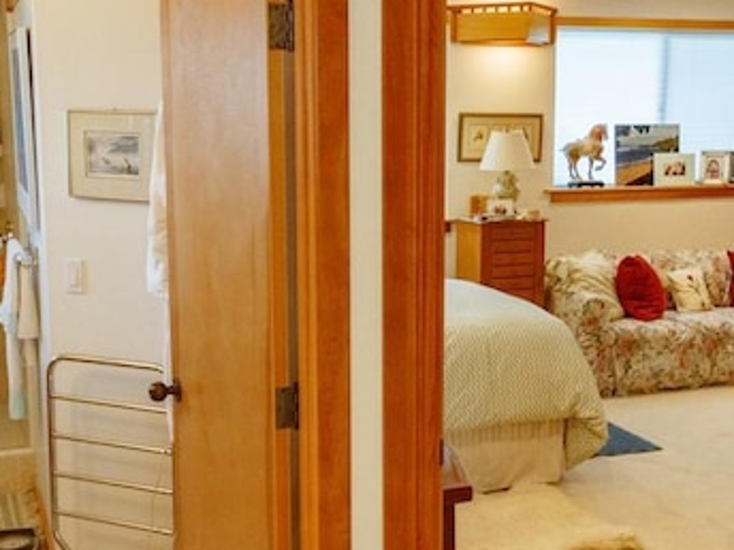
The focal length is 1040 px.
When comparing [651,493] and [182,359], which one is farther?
[651,493]

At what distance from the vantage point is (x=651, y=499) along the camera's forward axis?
14.7ft

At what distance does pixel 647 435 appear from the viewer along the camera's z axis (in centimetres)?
540

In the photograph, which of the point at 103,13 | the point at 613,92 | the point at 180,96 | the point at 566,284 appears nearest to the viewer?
the point at 180,96

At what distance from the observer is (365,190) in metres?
2.02

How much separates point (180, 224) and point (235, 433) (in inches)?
23.3

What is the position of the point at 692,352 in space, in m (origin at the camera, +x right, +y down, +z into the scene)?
(1.96, 0.47, 6.21)

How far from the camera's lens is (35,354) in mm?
4139

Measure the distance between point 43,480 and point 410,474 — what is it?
2537mm

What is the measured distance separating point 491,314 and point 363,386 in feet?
8.56

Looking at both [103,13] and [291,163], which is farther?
[103,13]

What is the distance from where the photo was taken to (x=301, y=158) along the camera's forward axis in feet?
6.60

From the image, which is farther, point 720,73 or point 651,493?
point 720,73

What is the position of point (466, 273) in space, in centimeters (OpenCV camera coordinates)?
(64, -1, 675)

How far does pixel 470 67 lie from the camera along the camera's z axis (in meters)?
7.03

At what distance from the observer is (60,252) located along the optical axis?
358 centimetres

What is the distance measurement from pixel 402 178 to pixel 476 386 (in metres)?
2.47

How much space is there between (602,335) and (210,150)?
417 centimetres

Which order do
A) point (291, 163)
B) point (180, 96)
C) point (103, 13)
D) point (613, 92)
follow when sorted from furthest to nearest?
point (613, 92) → point (103, 13) → point (180, 96) → point (291, 163)

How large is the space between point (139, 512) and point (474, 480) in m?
1.56

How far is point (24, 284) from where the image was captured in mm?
3909

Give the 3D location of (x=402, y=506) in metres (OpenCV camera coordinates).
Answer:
(0.07, 0.47, 2.11)

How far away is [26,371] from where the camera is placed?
4366mm
